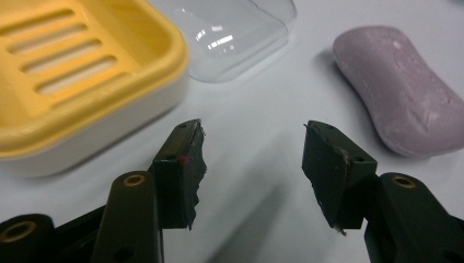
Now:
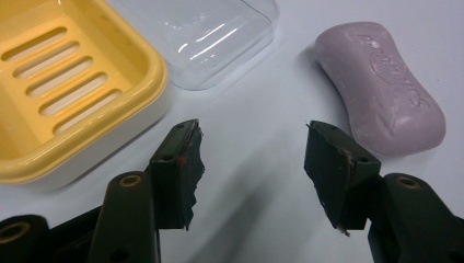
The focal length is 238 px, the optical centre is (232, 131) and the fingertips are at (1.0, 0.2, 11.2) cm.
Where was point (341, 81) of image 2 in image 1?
[363, 80]
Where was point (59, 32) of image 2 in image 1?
[66, 15]
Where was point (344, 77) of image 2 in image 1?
[367, 75]
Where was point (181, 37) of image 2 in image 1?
[199, 24]
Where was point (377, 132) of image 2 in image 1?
[409, 127]
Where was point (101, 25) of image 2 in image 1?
[116, 7]
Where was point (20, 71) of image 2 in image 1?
[17, 48]
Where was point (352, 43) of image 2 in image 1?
[375, 42]
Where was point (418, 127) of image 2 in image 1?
[452, 123]
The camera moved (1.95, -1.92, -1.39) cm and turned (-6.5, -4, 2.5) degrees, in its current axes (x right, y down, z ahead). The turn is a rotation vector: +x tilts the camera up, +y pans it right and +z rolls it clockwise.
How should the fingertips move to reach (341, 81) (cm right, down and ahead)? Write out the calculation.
Same point in image 1: (363, 80)
Lens distortion: small
With the camera's turn undone = (363, 80) rotated by (6.5, 4, -2.5) degrees = (387, 41)
Disparity in x = 387 − 341 = 46 px
Pixels from centre = 387 − 232 = 155 px
Depth = (focal length × move right − pixels from centre × move ahead) / disparity = (238 × 1.95 − 155 × (-1.39)) / 46 = (464.1 − (-215.45)) / 46 = 679.55 / 46 = 14.8 cm
Right of the camera = (x − centre x) × depth / focal length = (341 − 232) × 14.8 / 238 = 6.8 cm
Down from the camera = (y − centre y) × depth / focal length = (81 − 131) × 14.8 / 238 = -3.1 cm
From the fingertips = (right, down, depth) − fingertips = (6.8, -3.1, 14.8) − (1.0, 0.2, 11.2) = (5.8, -3.3, 3.6) cm
Is that point where the fingertips would close? no
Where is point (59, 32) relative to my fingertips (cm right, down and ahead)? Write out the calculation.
Same point in image 1: (66, 15)
Lens distortion: small
With the camera's turn undone = (66, 15) rotated by (6.5, 4, -2.5) degrees = (75, -7)
Disparity in y = -7 − 32 = -39 px
Pixels from centre = -7 − 131 = -138 px
Depth = (focal length × move down − pixels from centre × move ahead) / disparity = (238 × (-1.92) − (-138) × (-1.39)) / (-39) = (-456.96 − 191.82) / (-39) = -648.78 / (-39) = 16.6 cm
Right of the camera ≈ -12.2 cm
Down from the camera ≈ -7.0 cm
From the fingertips = (right, down, depth) − fingertips = (-12.2, -7.0, 16.6) − (1.0, 0.2, 11.2) = (-13.2, -7.2, 5.4) cm
Is that point where the fingertips would close? no
